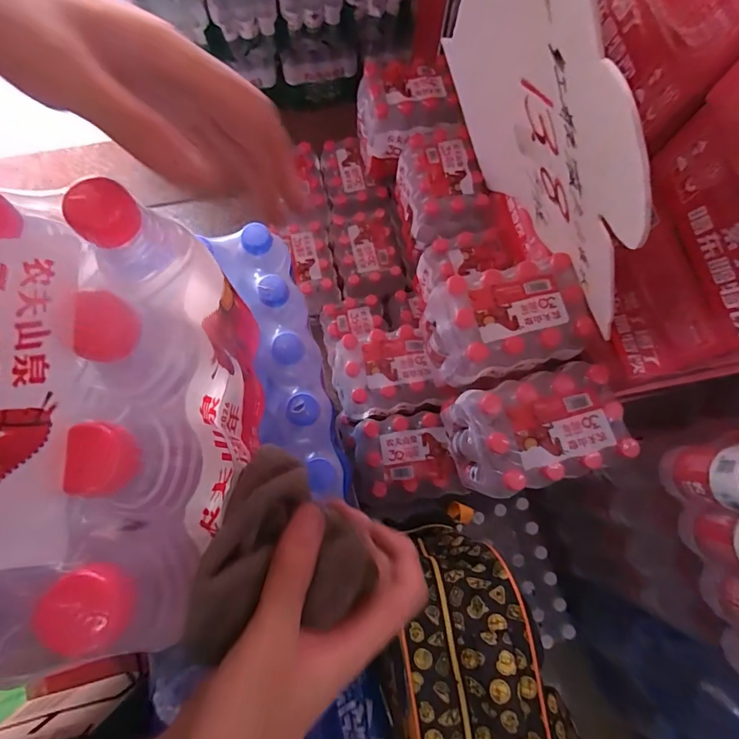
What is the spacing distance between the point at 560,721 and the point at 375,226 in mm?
1094

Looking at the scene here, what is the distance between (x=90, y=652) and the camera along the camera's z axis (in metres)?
0.169

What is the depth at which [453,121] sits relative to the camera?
1.097m

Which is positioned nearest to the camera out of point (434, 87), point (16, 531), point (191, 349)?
point (16, 531)

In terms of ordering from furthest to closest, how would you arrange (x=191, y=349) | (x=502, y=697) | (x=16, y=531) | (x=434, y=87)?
(x=434, y=87), (x=502, y=697), (x=191, y=349), (x=16, y=531)

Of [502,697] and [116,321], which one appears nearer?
[116,321]

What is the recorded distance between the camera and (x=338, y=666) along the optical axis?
0.204 meters

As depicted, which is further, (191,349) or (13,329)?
(191,349)

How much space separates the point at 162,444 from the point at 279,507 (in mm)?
69

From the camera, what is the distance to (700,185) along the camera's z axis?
1.661 ft

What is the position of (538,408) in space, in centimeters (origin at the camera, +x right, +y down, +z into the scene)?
(26.0, 6.0, 67.6)

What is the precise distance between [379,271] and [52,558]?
1.095 m

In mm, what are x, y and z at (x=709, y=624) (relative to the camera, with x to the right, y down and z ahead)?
(526, 395, 681)

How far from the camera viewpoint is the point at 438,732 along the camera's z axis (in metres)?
0.470

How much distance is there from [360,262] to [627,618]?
3.362 feet

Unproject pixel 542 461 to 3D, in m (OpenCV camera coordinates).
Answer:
(0.262, 0.139, 0.667)

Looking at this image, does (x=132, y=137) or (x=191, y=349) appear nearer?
(x=132, y=137)

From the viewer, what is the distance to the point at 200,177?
20.2cm

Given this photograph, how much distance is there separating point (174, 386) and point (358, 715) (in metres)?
0.484

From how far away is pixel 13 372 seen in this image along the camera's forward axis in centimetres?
19.3

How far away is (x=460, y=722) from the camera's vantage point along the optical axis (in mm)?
468

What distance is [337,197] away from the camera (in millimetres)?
1248

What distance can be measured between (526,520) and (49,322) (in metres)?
1.097
